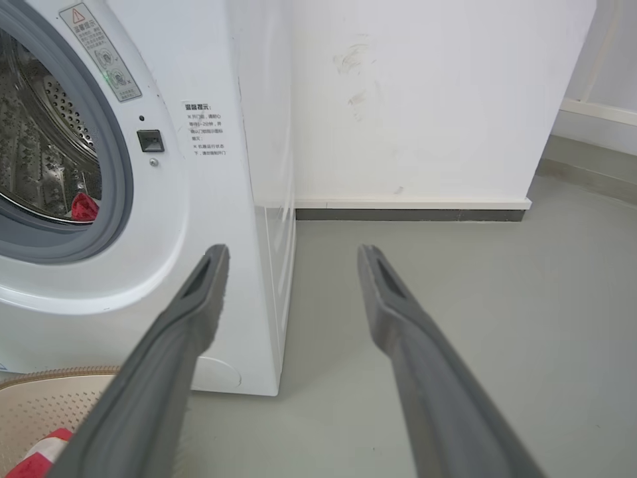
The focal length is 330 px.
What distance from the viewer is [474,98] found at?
0.83 meters

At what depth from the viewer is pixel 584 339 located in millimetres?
694

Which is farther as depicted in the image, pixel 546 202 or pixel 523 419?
pixel 546 202

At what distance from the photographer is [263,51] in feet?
1.16

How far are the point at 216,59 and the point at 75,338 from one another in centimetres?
48.3

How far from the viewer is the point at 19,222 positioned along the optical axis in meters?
0.43

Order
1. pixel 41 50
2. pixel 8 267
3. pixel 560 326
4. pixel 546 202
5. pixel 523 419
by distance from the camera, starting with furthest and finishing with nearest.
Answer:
pixel 546 202 → pixel 560 326 → pixel 523 419 → pixel 8 267 → pixel 41 50

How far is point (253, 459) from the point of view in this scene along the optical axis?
505 mm

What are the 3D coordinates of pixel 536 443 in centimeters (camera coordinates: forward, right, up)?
(53.6, 34.3, -32.2)

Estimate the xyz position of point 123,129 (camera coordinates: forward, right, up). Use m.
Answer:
(0.298, -0.191, 0.108)

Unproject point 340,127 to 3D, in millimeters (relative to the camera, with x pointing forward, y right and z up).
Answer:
(873, 54, 299)

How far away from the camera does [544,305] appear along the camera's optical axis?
0.77 m

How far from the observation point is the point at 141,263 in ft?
1.32

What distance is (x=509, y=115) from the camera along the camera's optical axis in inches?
33.82

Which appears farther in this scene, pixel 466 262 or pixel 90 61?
pixel 466 262

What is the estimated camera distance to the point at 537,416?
1.872 ft

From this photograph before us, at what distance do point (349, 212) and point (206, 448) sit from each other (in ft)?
2.37

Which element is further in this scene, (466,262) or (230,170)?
(466,262)

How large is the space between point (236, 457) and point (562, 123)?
1561mm

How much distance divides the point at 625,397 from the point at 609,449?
0.12 meters

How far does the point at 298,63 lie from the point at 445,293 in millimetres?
652

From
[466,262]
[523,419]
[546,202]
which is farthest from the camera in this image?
[546,202]

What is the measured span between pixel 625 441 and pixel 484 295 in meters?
0.34
